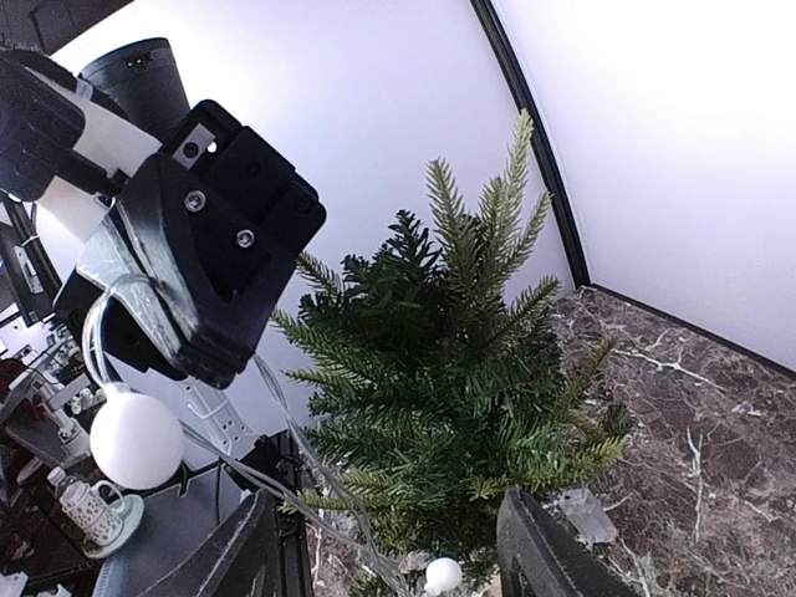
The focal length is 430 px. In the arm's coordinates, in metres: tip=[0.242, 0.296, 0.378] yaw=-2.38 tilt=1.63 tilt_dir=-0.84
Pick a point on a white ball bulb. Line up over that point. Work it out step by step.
White ball bulb: at (137, 434)
Spot straight below the gripper: below the image
Offset right in the image ≈ -0.019 m
Offset up in the image ≈ -0.023 m (measured parallel to the ground, though from here the point appears above the landing spot)
Image right, in the arm's axes = (cos(yaw), sin(yaw)) = (cos(-2.38), sin(-2.38)) = (-0.724, -0.690)
Image up, in the arm's axes = (-sin(yaw), cos(yaw)) = (0.690, -0.724)
Move = offset right * image right + offset up * image up = -0.019 * (-0.724, -0.690) + (-0.023) * (0.690, -0.724) = (-0.002, 0.030) m
Target = tip + move = (0.242, 0.296) + (-0.002, 0.030) = (0.240, 0.326) m
Distance to move = sqrt((-0.002)^2 + 0.030^2) = 0.030 m
Lined up before the move (within 0.02 m)? 0.030 >= 0.02, so no
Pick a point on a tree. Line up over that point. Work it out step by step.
Tree: at (445, 404)
Spot straight below the gripper: below the image
Offset right in the image ≈ 0.005 m
Offset up in the image ≈ 0.156 m
Image right, in the arm's axes = (cos(yaw), sin(yaw)) = (cos(-2.38), sin(-2.38)) = (-0.724, -0.690)
Image up, in the arm's axes = (-sin(yaw), cos(yaw)) = (0.690, -0.724)
Move = offset right * image right + offset up * image up = 0.005 * (-0.724, -0.690) + 0.156 * (0.690, -0.724) = (0.104, -0.116) m
Target = tip + move = (0.242, 0.296) + (0.104, -0.116) = (0.346, 0.180) m
Distance to move = sqrt(0.104^2 + (-0.116)^2) = 0.156 m
Lined up before the move (within 0.02 m)? 0.156 >= 0.02, so no
